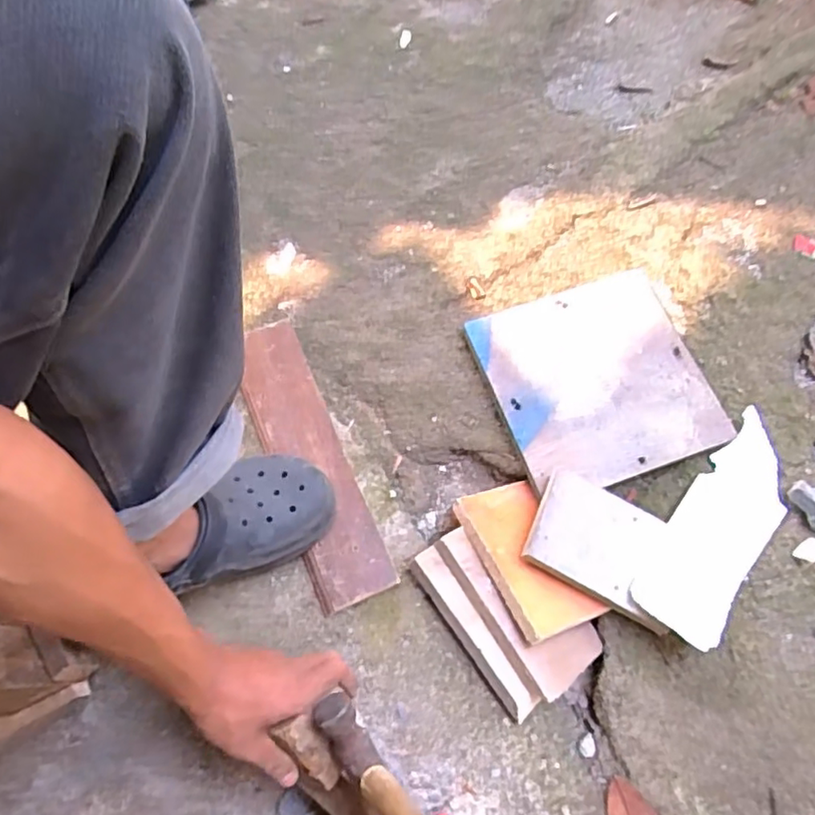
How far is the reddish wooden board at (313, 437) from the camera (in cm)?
70.0
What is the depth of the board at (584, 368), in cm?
75.0
